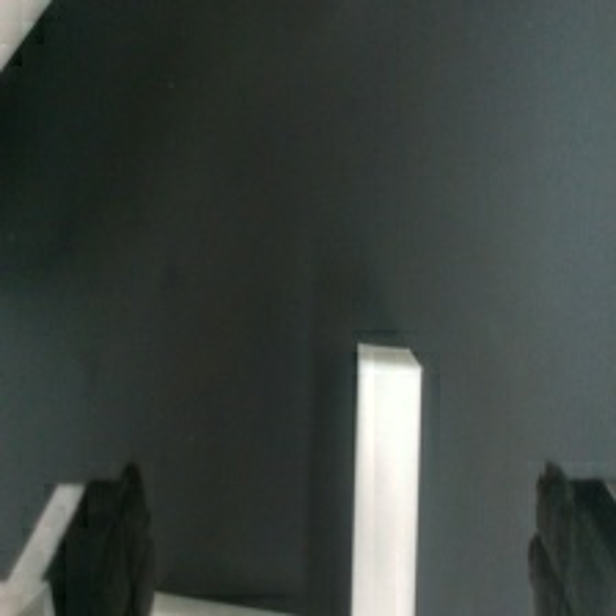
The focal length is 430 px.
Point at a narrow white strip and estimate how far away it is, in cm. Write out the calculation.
Position in the image: (391, 482)
Endpoints: (356, 479), (417, 481)
Size in the image = √((417 - 356)² + (481 - 479)²) = 61 px
True size ≈ 2.1 cm
Distance = focal length × true size / size in the image = 430 × 2.1 / 61 = 14.8 cm
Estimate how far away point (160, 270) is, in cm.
18.4
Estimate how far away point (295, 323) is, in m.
0.180
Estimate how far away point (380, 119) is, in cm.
17.5
